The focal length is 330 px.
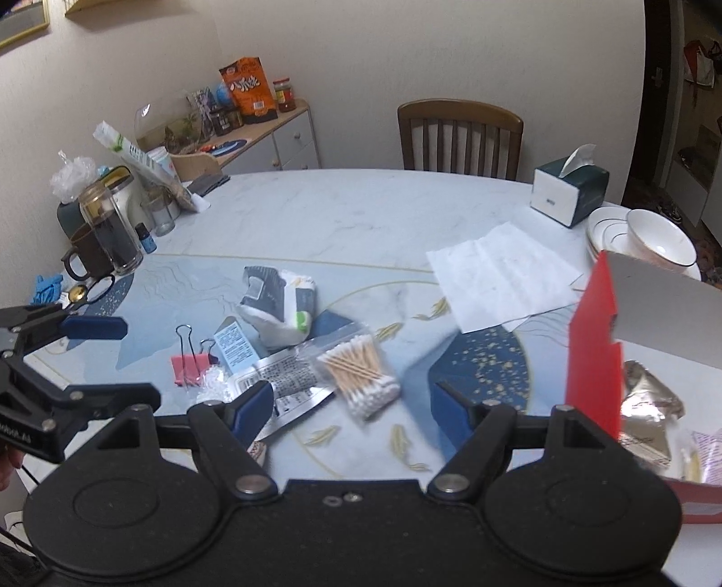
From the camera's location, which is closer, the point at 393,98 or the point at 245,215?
the point at 245,215

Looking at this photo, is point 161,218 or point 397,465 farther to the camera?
point 161,218

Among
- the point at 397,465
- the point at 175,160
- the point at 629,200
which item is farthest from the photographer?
the point at 629,200

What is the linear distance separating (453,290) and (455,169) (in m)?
0.97

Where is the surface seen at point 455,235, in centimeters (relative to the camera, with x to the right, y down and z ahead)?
(14.7, -10.7, 46.4)

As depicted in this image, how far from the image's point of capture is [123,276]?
0.53 m

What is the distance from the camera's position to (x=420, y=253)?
445mm

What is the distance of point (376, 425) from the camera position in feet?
0.94

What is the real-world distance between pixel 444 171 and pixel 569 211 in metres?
0.85

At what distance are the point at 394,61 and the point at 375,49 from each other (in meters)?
0.08

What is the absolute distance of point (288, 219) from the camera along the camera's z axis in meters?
0.56

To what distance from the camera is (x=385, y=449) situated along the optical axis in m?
0.27

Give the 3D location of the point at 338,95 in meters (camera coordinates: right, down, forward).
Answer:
(-0.055, -0.814, 1.095)

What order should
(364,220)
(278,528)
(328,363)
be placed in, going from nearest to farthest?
(278,528), (328,363), (364,220)

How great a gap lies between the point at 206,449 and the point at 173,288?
1.567 ft

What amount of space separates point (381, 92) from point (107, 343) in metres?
1.16

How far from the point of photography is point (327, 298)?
0.41m

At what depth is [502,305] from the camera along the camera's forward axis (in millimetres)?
359

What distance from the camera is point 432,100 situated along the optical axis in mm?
987

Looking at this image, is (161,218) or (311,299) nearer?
(311,299)

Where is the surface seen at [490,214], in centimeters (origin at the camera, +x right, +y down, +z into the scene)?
(21.9, -15.2, 49.3)

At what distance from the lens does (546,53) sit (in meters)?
0.74

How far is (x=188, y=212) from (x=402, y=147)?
840 mm
